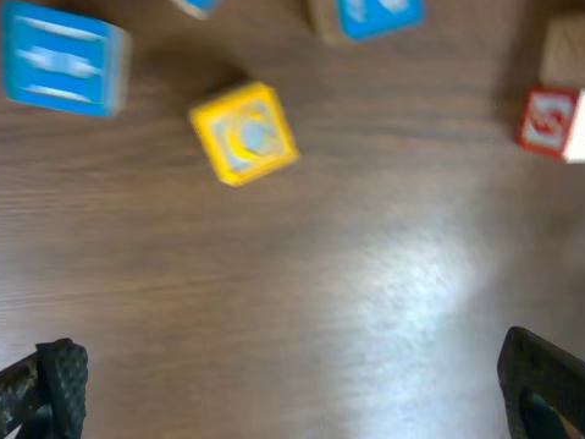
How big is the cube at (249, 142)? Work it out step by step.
Actual size ≈ 3.4 cm
Edge pixels: (227, 92), (263, 174)
Apparent size = √((263 - 227)² + (174 - 92)²) = 90 px
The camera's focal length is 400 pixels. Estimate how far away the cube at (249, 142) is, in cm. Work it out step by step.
Depth = focal length × actual size / apparent size = 400 × 3.4 / 90 = 15.1 cm
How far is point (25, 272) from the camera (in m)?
0.181
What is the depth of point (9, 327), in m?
0.189
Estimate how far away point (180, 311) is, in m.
0.205
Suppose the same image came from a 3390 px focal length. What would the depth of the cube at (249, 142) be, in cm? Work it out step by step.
Depth = focal length × actual size / apparent size = 3390 × 3.4 / 90 = 128.1 cm
